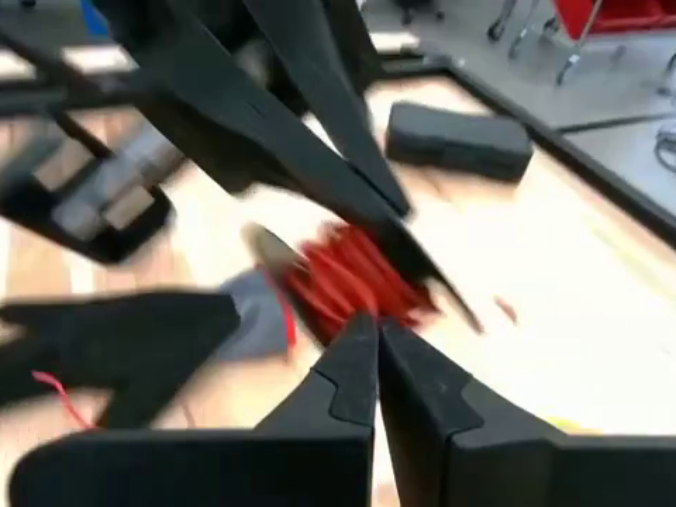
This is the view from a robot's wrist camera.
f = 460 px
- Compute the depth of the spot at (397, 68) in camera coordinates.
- The depth is 0.676 m.
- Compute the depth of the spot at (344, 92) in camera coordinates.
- The depth is 0.115 m.
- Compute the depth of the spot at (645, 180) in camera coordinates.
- The depth is 2.092 m.
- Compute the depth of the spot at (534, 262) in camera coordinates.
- The depth is 0.419 m.
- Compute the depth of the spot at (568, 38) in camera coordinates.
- The depth is 2.824 m.
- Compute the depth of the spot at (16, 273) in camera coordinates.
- The depth is 0.346 m.
